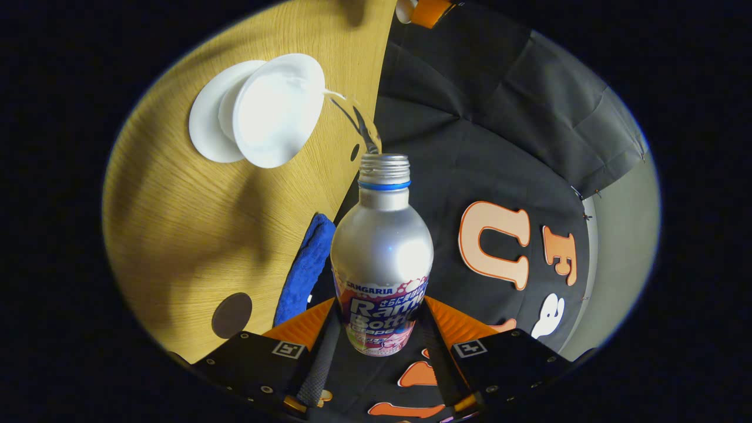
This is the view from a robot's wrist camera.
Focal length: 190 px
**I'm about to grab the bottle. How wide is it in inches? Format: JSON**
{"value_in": 2.2}

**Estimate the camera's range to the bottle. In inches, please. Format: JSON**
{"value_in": 3.6}

